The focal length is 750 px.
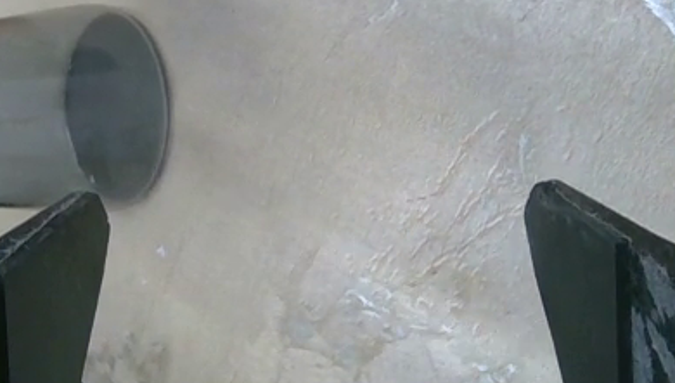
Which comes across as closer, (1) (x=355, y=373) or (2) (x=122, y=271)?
(1) (x=355, y=373)

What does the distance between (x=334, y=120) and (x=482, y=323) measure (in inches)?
3.10

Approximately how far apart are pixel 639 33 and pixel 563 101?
0.083ft

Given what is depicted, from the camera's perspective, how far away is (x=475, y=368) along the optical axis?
22.3 centimetres

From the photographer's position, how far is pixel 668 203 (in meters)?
0.181

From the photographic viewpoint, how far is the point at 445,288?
0.227 metres

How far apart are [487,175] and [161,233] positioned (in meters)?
0.159

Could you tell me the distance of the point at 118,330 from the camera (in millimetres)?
350

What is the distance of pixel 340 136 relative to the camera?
246 millimetres

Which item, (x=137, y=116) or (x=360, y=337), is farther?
(x=137, y=116)

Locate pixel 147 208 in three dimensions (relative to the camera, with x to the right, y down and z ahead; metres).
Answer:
(-0.082, 0.007, 0.323)

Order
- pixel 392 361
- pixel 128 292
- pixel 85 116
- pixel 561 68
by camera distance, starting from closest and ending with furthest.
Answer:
1. pixel 561 68
2. pixel 392 361
3. pixel 85 116
4. pixel 128 292

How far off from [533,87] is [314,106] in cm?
7.9

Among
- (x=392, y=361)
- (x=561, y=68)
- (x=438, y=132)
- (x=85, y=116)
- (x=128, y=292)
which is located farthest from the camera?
(x=128, y=292)

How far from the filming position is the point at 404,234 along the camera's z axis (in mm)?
234

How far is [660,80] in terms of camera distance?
0.178 metres

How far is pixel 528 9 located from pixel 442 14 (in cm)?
2.7

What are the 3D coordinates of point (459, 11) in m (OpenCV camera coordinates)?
(0.034, -0.051, 0.210)

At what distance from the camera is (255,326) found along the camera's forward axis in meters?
0.286

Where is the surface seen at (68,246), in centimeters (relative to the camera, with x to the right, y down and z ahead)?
(-4.5, 0.9, 12.5)

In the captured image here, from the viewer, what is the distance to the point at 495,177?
0.690ft

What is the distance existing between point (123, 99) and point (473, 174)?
0.150 metres

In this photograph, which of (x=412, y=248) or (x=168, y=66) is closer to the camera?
(x=412, y=248)
